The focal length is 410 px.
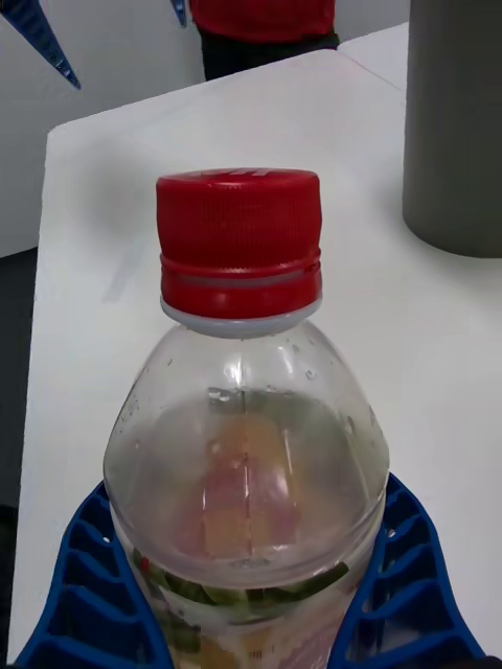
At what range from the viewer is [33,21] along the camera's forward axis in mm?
341

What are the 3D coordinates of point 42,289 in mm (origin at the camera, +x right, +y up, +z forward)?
(-237, 57, 475)

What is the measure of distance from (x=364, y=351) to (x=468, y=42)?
233mm

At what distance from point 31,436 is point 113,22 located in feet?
4.952

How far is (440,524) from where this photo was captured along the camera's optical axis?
0.852ft

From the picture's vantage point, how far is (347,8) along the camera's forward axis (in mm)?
1551

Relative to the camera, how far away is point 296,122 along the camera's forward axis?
64.8 cm

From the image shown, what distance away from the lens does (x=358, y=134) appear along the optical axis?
594mm

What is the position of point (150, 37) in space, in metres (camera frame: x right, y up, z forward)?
(-0.331, 1.032, 1.392)

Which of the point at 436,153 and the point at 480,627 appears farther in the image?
the point at 436,153

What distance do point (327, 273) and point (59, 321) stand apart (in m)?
0.286

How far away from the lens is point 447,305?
37.5 centimetres

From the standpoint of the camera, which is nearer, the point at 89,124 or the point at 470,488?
the point at 470,488

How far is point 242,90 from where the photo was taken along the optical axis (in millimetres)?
765

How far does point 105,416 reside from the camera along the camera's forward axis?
1.140 feet

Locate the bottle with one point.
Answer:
[247, 461]

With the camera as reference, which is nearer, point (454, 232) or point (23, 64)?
point (454, 232)

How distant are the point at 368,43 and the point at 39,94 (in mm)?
1150
